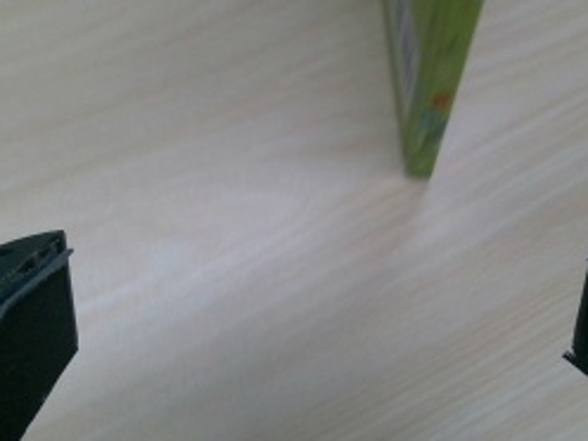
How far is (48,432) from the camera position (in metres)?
0.157

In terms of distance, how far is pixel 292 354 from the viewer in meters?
0.171

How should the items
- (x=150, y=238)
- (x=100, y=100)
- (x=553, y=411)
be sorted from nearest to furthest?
(x=553, y=411)
(x=150, y=238)
(x=100, y=100)

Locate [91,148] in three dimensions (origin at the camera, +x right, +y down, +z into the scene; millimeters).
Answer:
(-86, -31, 215)

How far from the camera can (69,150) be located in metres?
0.214

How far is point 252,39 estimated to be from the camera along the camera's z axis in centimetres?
24.8

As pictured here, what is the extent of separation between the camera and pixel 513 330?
0.175 metres

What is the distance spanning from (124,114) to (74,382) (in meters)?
0.116

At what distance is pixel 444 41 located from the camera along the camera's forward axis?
0.157 meters

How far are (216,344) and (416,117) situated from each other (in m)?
0.108

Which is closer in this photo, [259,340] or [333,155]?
[259,340]

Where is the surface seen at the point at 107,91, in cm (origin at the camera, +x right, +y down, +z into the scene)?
(-8.5, -5.9, 23.1)

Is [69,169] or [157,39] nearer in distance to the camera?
[69,169]

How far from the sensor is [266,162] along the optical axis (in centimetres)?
21.0

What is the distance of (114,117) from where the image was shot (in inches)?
8.79

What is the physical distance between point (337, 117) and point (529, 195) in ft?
0.272

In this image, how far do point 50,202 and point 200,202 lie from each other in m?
0.059

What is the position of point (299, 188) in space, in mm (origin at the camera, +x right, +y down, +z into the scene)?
(2, -13, 204)

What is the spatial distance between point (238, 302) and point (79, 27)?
6.66 inches

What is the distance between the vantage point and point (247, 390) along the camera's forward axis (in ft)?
0.541

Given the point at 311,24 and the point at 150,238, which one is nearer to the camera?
the point at 150,238

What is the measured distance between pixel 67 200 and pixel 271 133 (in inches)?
3.41

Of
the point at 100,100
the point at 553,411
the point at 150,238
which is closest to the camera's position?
the point at 553,411
